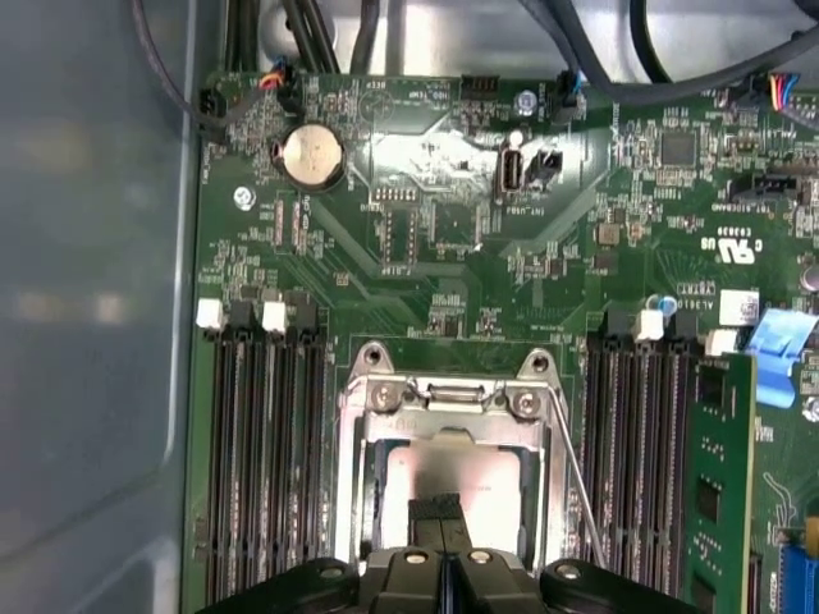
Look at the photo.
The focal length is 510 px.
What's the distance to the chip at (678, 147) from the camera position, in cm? 16.9 cm
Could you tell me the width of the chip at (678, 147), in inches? 0.4 in
